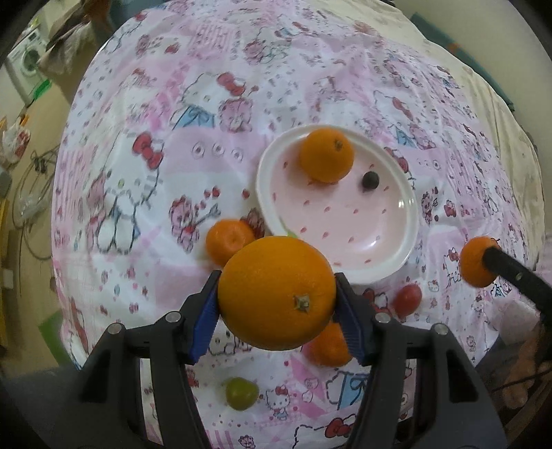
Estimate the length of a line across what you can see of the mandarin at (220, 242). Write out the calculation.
Real size ~ 4.6 cm
Edges: (207, 255), (246, 221)
Size in pixels = sqrt((246 - 207)**2 + (255 - 221)**2) = 52 px
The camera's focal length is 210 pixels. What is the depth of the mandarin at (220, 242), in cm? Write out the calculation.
Distance from the camera = focal length * real size / size in pixels = 210 * 4.6 / 52 = 18.6 cm
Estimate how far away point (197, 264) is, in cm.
18.5
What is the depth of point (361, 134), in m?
0.26
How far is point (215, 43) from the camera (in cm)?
28.8
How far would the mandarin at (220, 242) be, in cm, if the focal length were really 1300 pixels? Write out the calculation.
Distance from the camera = focal length * real size / size in pixels = 1300 * 4.6 / 52 = 115.0 cm
